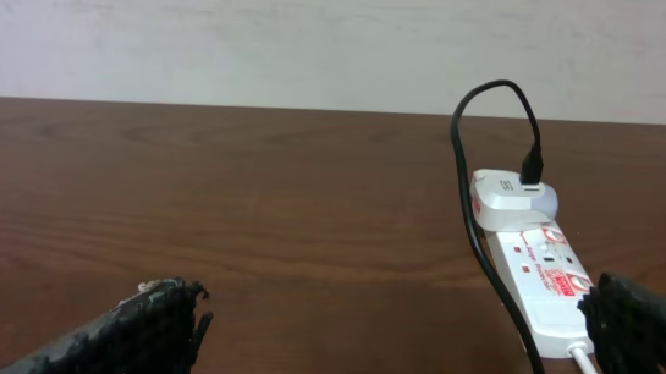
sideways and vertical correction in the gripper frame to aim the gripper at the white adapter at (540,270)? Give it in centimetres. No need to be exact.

right: 12 cm / down: 12 cm

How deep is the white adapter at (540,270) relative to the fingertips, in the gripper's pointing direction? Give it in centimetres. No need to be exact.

17 cm

